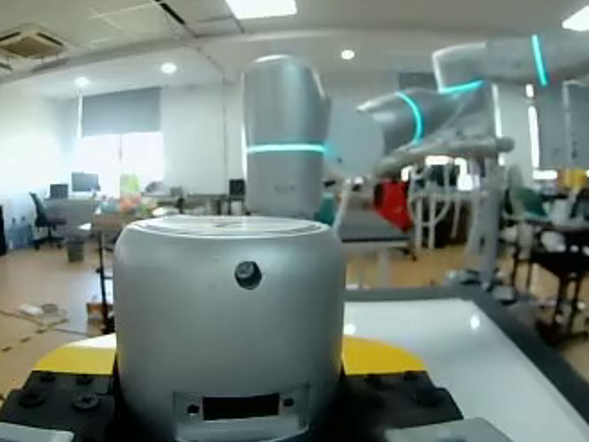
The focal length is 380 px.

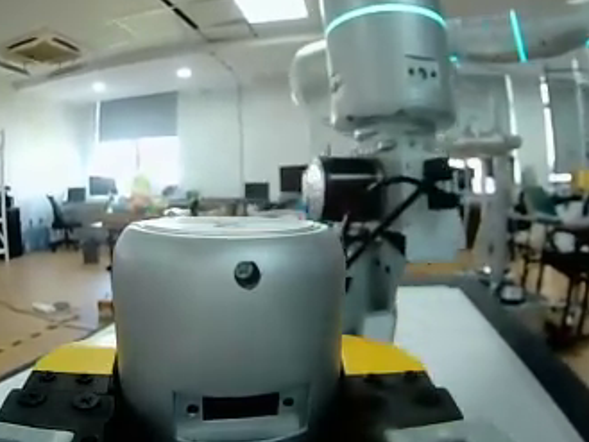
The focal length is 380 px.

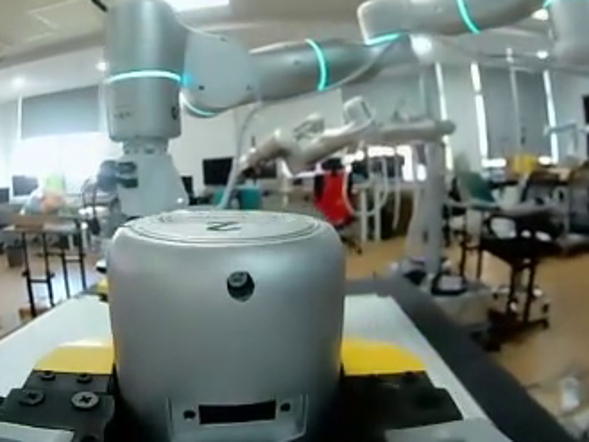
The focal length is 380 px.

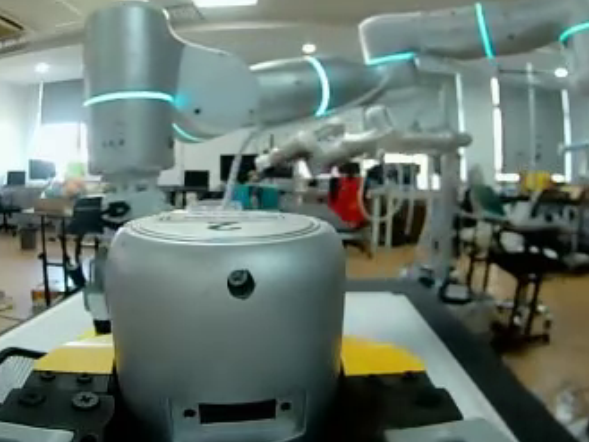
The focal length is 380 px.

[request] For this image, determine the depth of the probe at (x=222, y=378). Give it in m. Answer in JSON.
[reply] {"value_m": 0.07}
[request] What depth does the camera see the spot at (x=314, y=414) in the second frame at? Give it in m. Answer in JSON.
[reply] {"value_m": 0.08}
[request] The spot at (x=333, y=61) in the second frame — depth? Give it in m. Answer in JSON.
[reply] {"value_m": 0.25}
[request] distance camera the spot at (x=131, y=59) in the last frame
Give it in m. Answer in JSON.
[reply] {"value_m": 0.32}
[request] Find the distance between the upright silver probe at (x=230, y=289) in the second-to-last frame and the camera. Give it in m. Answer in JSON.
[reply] {"value_m": 0.07}
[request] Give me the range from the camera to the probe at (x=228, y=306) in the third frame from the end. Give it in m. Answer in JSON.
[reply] {"value_m": 0.07}
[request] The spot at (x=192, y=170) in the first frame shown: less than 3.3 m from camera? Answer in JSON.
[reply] {"value": false}
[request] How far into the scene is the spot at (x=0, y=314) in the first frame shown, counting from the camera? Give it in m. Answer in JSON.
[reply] {"value_m": 2.22}
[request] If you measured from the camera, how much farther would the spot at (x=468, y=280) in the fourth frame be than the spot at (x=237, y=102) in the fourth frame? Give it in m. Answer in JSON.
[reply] {"value_m": 1.96}
